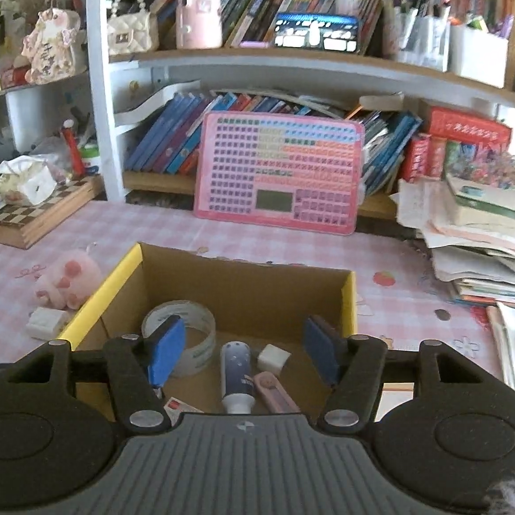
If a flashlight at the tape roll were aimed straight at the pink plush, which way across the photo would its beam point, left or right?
Left.
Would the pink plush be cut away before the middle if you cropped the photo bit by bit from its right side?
No.
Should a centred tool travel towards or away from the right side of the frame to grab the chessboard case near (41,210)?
Away from.
